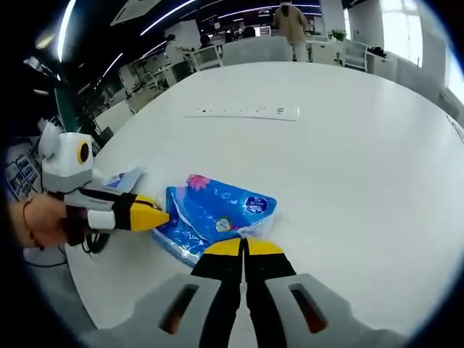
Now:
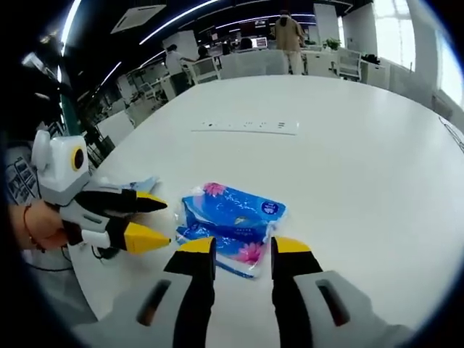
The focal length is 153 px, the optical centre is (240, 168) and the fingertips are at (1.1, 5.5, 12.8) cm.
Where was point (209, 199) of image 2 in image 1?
[192, 193]
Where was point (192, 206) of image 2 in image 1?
[175, 199]
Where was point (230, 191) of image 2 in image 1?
[214, 184]
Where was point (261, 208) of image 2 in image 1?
[246, 204]
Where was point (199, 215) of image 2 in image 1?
[180, 210]
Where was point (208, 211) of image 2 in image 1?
[188, 206]
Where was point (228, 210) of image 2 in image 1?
[210, 205]
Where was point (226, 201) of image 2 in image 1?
[209, 196]
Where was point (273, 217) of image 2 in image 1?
[260, 215]
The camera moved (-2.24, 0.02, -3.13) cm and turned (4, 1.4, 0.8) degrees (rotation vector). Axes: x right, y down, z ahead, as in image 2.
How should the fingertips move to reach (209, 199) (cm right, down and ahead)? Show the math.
In image 1: (192, 193)
Lens distortion: too large to triangulate
Depth by eye ~ 22.9 cm
Right of the camera = (x - centre x) * depth / focal length = (209 - 240) * 22.9 / 153 = -4.6 cm
Down from the camera = (y - centre y) * depth / focal length = (199 - 168) * 22.9 / 153 = 4.6 cm
From the fingertips = (right, down, depth) - fingertips = (-4.6, 4.6, 22.9) - (1.1, 5.5, 12.8) = (-5.7, -0.9, 10.1) cm
Between the fingers? no
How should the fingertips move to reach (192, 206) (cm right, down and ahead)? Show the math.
In image 1: (175, 199)
Lens distortion: too large to triangulate
Depth by eye ~ 20.2 cm
Right of the camera ~ -6.7 cm
Down from the camera ~ 5.2 cm
From the fingertips = (right, down, depth) - fingertips = (-6.7, 5.2, 20.2) - (1.1, 5.5, 12.8) = (-7.8, -0.3, 7.4) cm
Between the fingers? no
